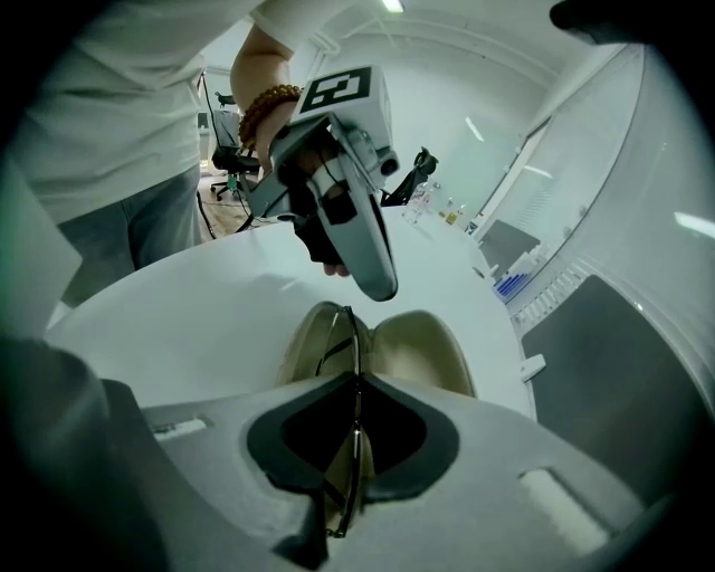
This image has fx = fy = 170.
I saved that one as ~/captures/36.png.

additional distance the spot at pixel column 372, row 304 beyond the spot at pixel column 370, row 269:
145 mm.
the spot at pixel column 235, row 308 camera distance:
170 mm.
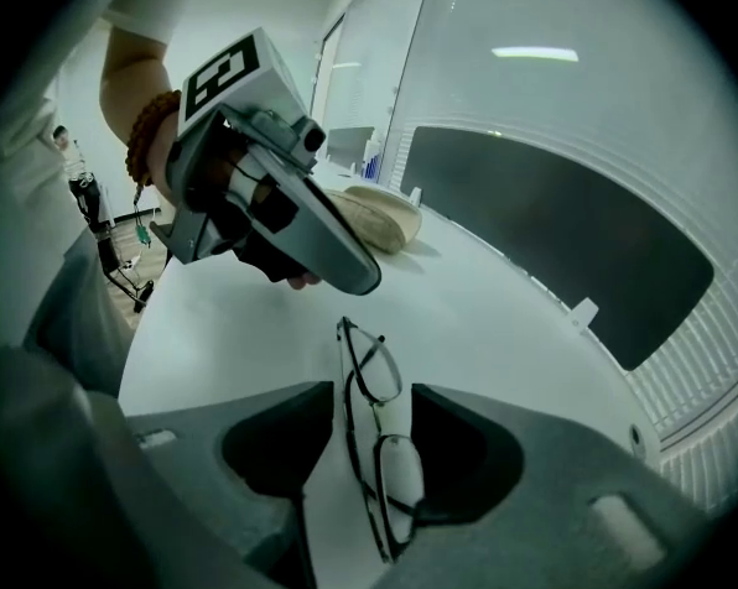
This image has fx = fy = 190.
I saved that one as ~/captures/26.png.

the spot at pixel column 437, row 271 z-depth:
274 mm.
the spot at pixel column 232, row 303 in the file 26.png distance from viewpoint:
154 mm.
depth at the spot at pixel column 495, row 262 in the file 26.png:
363 mm.
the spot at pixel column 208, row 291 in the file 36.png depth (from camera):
164 mm.
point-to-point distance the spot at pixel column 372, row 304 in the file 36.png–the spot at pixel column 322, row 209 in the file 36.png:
178 mm.
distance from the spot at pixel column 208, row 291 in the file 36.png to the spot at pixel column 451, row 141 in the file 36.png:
2506 mm.
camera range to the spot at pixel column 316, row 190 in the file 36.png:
109 mm.
